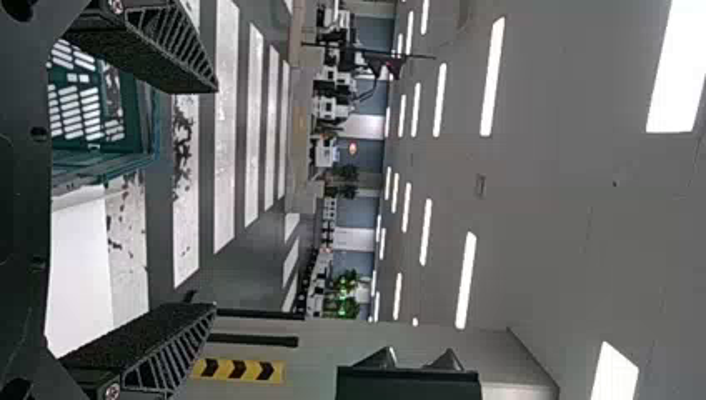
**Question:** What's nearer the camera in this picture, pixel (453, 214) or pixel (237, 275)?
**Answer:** pixel (237, 275)

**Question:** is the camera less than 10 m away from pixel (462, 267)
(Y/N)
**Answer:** Y

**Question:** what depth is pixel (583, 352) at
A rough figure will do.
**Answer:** about 2.2 m

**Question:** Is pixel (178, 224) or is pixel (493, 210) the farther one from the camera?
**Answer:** pixel (493, 210)

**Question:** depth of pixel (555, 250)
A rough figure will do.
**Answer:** about 2.6 m

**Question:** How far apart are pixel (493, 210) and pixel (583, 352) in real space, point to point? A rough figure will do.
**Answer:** about 1.8 m

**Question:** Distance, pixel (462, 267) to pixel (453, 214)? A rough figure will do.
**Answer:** about 0.8 m

